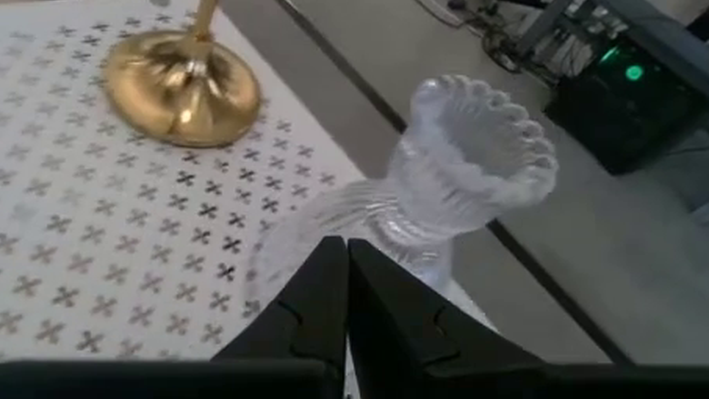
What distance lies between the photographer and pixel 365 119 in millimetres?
1808

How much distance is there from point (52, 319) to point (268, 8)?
201.8 cm

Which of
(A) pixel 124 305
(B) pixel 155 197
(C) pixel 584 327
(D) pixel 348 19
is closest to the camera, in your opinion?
(A) pixel 124 305

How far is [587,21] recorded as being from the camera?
2.419 metres

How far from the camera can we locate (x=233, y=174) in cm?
18.5

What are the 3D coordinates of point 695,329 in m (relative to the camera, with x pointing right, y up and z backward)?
(1.229, -0.468, -2.011)

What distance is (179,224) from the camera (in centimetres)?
16.2

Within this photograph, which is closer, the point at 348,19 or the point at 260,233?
the point at 260,233

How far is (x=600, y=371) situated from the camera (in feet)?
0.124

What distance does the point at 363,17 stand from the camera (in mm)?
2218

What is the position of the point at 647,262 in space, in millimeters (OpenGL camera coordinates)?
(1134, -241, -2130)

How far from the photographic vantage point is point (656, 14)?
7.056 feet

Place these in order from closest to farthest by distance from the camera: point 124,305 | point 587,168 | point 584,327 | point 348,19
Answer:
point 124,305
point 584,327
point 348,19
point 587,168

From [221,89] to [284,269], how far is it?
78mm

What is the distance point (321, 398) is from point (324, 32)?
2107 millimetres

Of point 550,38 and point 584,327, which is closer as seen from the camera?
point 584,327

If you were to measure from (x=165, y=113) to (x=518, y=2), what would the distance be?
2.983 metres

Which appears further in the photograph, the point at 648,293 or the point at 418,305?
the point at 648,293

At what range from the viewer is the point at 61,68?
0.587 ft

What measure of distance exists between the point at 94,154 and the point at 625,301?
2077mm

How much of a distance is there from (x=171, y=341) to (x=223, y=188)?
0.058 metres

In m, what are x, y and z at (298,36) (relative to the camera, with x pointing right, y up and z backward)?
(-0.221, 0.633, -1.937)

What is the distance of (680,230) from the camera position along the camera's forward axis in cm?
238.3
